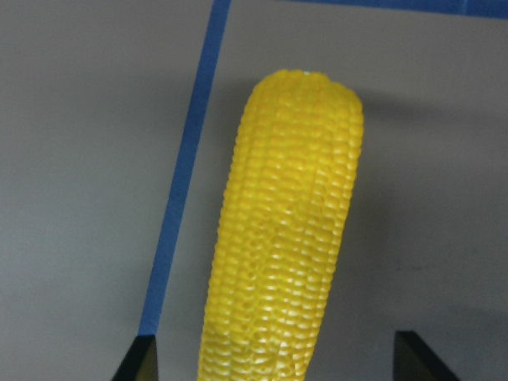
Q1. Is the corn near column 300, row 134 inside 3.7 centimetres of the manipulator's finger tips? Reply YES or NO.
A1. NO

